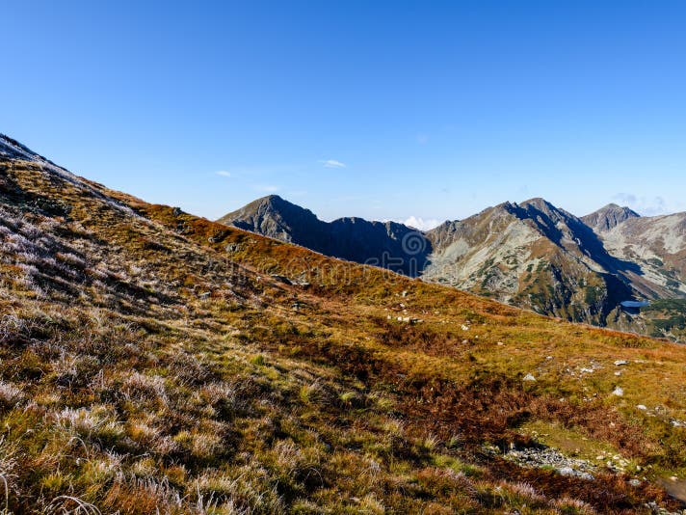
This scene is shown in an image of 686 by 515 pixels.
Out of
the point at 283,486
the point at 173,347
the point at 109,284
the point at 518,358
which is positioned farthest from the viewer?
the point at 518,358

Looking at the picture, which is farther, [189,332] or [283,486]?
[189,332]

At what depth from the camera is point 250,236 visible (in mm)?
55341

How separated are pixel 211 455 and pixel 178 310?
1528cm

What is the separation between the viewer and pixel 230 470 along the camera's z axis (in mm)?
6108

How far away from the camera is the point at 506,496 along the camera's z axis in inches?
326

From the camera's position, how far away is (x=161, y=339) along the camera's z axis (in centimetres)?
1270

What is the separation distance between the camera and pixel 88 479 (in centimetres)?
455

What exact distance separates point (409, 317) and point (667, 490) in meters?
21.7

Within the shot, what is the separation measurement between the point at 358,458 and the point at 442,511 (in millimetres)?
2299

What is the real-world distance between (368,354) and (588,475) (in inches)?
513

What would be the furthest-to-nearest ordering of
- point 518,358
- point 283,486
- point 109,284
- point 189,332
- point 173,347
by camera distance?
point 518,358 → point 109,284 → point 189,332 → point 173,347 → point 283,486

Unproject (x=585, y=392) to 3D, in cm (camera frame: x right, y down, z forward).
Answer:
(1416, 787, 1856)

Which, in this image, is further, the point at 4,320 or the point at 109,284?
the point at 109,284

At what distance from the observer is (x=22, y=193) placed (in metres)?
33.3

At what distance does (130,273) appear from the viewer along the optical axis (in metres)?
23.7

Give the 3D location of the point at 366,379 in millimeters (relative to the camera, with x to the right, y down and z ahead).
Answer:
(1400, 7095, 18892)

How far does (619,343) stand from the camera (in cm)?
2750

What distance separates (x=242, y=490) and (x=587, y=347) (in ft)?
97.0

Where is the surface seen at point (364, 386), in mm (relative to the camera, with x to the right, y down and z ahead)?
(1157, 6726, 16977)

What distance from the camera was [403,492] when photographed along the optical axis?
7190 mm

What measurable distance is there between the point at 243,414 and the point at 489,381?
55.3 ft

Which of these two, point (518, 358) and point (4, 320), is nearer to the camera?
point (4, 320)
